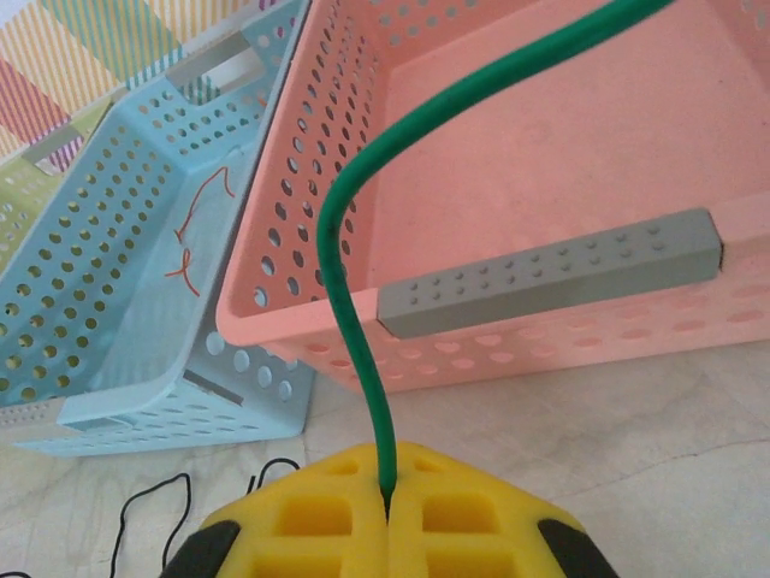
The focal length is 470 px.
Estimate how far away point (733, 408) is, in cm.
14.7
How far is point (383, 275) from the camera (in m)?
0.25
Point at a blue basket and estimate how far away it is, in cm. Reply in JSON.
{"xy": [118, 364], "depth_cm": 32.8}
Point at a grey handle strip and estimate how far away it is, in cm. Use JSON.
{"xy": [669, 252], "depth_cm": 9.8}
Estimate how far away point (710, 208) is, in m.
0.10
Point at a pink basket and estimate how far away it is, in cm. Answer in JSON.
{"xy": [647, 127], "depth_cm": 21.7}
